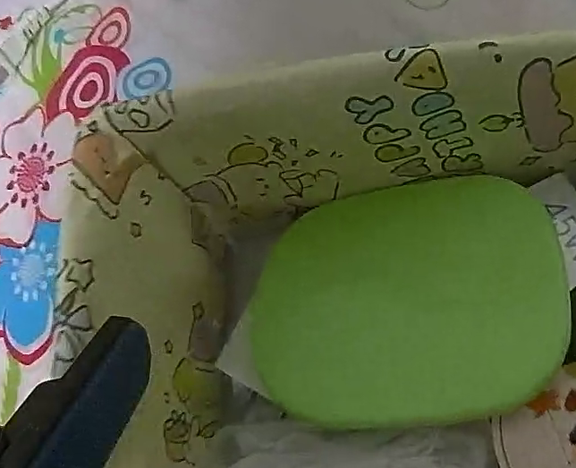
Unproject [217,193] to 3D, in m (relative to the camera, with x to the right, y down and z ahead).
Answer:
(-0.022, -0.012, 0.173)

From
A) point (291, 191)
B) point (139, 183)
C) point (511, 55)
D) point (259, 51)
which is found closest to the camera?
point (511, 55)

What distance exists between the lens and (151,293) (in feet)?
0.503

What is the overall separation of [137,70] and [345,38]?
10.7cm

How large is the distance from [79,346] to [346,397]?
0.071 m

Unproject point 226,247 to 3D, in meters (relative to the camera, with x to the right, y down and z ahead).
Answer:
(-0.023, 0.005, 0.204)

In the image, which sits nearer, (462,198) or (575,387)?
(575,387)

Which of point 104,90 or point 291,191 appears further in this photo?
point 104,90

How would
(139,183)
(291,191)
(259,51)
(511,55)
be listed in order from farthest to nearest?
(259,51) > (291,191) > (139,183) > (511,55)

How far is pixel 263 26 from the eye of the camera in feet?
0.848

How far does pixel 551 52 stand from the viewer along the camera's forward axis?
0.117 meters

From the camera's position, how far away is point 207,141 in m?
0.146

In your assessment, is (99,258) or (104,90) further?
(104,90)

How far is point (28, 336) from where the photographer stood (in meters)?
0.234

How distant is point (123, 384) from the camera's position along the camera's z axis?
0.342ft

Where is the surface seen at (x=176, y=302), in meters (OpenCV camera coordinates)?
(-0.034, 0.022, 0.167)

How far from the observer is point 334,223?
16.8cm

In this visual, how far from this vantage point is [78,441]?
0.279 ft

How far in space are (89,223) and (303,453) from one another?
89 millimetres

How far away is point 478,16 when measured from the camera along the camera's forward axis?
0.765ft

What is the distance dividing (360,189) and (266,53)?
11.5 centimetres

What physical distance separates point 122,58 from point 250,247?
0.140 meters

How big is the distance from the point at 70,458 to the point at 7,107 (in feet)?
0.852
